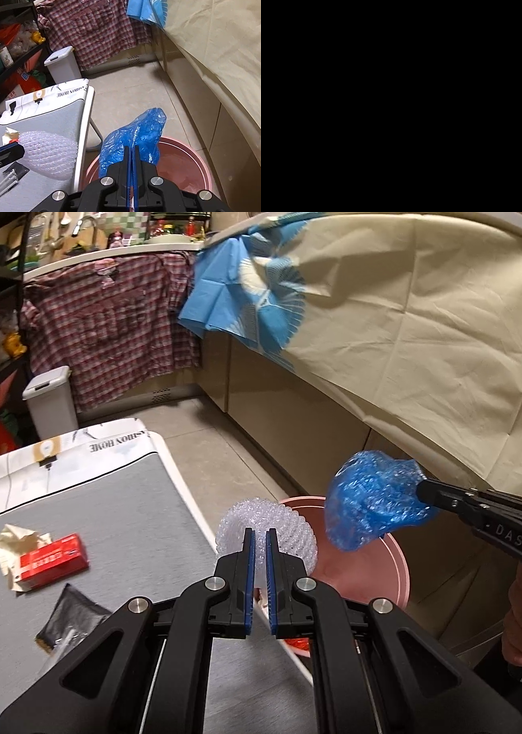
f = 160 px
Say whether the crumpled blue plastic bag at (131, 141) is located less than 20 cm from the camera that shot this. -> Yes.
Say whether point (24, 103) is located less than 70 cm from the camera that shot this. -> Yes.
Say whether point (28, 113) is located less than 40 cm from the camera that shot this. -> No.
